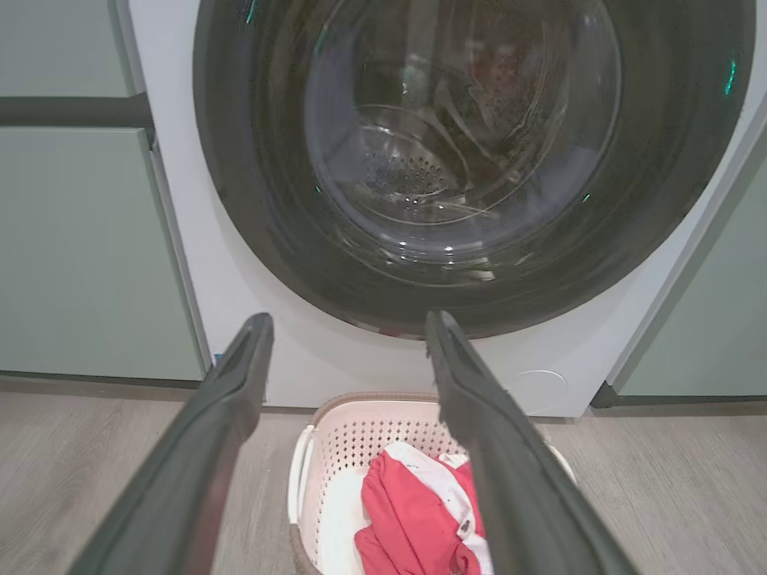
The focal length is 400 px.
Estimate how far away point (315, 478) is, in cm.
50.8
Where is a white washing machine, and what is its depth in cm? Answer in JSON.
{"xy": [453, 156], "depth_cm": 43.5}
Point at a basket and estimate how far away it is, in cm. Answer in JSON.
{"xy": [364, 420], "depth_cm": 55.1}
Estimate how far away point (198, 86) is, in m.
0.342
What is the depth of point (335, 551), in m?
0.497
